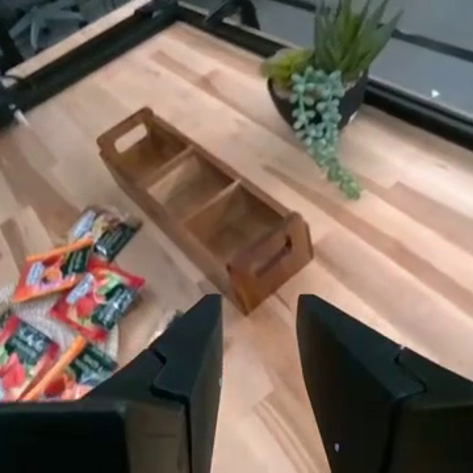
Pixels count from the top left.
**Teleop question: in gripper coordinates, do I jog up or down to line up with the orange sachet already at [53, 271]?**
down

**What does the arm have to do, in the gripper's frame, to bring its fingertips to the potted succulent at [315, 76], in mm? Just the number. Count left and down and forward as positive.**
[-72, -57, +326]

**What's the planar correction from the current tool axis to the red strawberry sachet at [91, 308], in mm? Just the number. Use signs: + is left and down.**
[+130, +135]

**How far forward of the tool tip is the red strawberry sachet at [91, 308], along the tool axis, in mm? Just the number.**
233

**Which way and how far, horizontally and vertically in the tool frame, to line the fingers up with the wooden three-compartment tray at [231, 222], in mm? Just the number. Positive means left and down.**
[+6, +70]

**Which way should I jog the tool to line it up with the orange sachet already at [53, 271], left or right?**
left

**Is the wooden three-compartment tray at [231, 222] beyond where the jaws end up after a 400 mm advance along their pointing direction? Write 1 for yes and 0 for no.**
0

